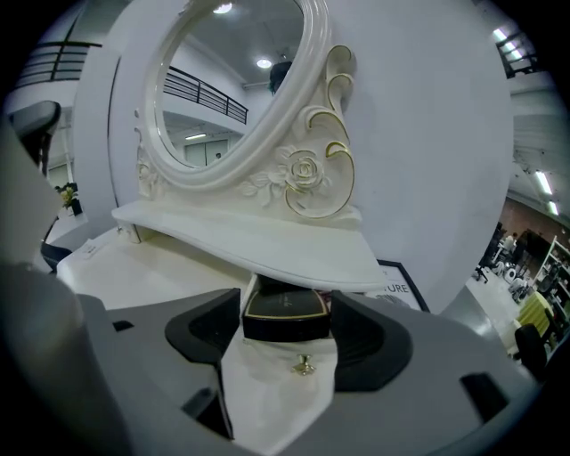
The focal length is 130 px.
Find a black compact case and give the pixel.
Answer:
(286, 314)

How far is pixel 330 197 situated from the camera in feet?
0.729

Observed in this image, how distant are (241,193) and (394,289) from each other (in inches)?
14.43

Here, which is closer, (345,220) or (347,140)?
(347,140)

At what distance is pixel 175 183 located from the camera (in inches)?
10.90

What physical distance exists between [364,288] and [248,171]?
10.00 inches

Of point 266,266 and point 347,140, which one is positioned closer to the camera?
point 266,266

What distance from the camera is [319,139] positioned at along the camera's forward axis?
19.1 centimetres

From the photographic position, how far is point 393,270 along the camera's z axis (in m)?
0.258

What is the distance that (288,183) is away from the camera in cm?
21.3

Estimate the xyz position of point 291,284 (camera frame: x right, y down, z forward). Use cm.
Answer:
(0.6, 6.6, 13.9)

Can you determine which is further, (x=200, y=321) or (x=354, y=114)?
(x=354, y=114)

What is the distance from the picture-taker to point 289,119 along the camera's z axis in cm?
18.0

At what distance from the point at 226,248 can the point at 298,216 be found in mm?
140

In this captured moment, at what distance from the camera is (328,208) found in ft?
0.757

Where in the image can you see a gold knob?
(305, 363)

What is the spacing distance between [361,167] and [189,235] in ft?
1.040

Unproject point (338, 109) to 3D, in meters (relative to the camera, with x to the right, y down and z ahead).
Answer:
(0.082, -0.179, 0.163)

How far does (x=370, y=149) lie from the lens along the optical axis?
19.5cm
